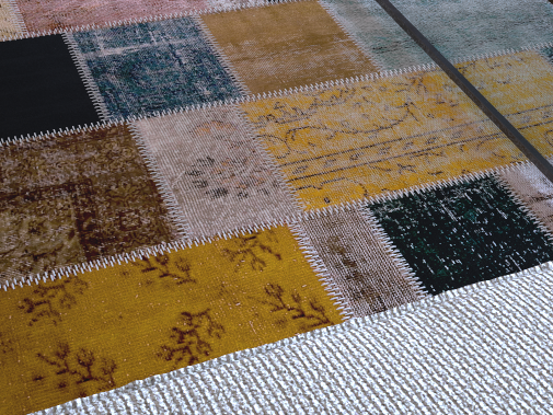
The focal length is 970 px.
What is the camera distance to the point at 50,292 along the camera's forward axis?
1.22 m

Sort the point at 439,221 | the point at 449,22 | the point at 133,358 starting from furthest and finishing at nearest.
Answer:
the point at 449,22 → the point at 439,221 → the point at 133,358

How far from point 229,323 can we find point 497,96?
2.24ft

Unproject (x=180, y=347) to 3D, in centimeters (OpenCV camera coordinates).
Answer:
(-11, 16, 116)

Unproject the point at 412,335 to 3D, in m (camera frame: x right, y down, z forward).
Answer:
(0.10, 0.09, 0.71)

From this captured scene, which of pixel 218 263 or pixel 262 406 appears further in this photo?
pixel 218 263

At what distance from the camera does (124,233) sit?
1.31 meters

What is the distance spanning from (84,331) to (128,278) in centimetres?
10

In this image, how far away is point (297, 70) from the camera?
1.65 meters

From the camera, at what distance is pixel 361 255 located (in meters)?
1.29

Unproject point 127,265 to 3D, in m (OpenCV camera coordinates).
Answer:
(-0.19, 0.07, 1.26)

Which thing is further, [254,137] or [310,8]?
[310,8]

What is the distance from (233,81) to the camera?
1.61 meters

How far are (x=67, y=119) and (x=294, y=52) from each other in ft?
1.36

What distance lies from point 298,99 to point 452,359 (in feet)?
3.11

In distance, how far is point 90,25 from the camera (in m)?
1.73

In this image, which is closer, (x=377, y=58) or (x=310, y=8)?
(x=377, y=58)

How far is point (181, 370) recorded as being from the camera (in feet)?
2.28

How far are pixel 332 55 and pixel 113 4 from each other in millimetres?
418

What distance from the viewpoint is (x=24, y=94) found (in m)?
1.56

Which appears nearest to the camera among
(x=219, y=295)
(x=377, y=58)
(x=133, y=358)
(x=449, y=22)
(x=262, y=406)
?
(x=262, y=406)

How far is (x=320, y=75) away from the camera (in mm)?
1638

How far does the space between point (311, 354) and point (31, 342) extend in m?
0.56
